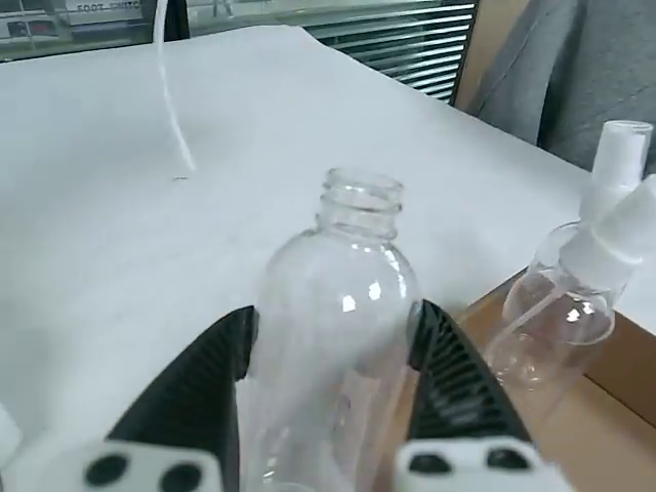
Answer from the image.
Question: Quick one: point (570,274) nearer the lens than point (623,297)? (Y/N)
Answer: Y

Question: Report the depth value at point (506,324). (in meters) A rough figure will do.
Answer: ~0.22 m

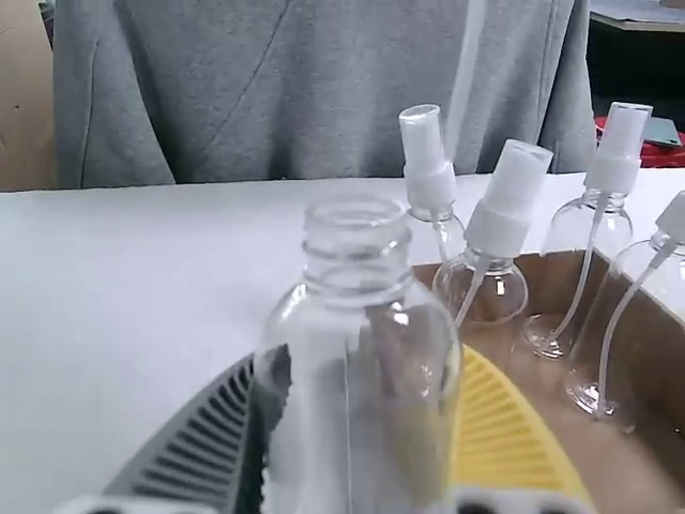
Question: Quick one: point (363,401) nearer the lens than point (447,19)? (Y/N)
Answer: Y

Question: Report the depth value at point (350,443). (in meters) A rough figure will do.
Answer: ~0.12 m

